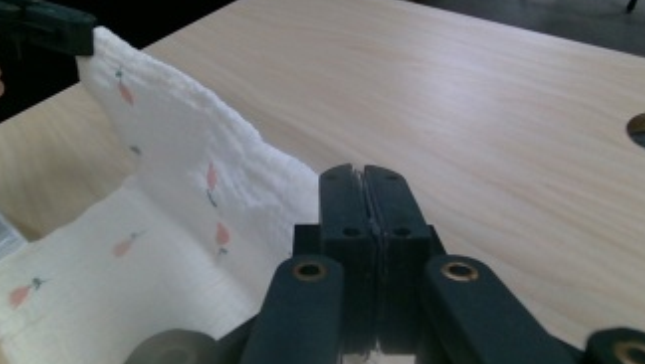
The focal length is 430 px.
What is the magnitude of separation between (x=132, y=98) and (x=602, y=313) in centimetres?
29.1

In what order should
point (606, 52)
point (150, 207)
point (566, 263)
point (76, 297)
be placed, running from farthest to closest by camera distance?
point (606, 52)
point (150, 207)
point (76, 297)
point (566, 263)

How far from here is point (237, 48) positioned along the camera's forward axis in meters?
0.522

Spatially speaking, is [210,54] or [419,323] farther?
[210,54]

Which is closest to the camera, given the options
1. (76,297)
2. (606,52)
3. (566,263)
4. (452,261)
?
(452,261)

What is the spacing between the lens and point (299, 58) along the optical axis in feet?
1.552

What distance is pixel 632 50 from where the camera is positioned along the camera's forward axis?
1.398 m

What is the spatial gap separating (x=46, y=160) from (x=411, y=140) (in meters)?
0.359

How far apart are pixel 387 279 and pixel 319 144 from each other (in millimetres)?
288

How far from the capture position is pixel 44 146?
0.449m

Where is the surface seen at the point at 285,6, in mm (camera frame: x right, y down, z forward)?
(-50, -238, 581)

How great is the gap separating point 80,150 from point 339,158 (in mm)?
272

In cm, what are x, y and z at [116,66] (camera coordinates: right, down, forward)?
(-12.9, -7.3, 26.8)

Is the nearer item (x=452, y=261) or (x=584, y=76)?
(x=452, y=261)

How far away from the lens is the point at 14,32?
10.68 inches

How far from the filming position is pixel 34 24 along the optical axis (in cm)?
26.9

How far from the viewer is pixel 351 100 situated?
397 mm

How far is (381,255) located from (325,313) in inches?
0.90

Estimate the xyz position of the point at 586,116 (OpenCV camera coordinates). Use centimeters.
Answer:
(19.8, -4.9, 32.4)

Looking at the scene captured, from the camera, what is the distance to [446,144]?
0.333 m

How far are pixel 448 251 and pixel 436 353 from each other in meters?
0.203

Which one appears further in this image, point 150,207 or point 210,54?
point 210,54

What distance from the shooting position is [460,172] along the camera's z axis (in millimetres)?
309
